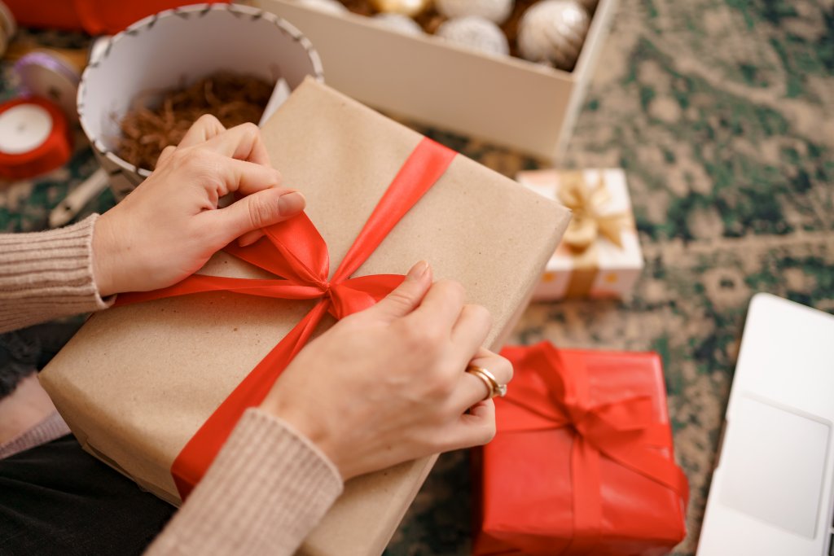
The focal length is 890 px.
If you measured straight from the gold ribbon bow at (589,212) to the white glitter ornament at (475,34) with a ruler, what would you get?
Approx. 0.178 m.
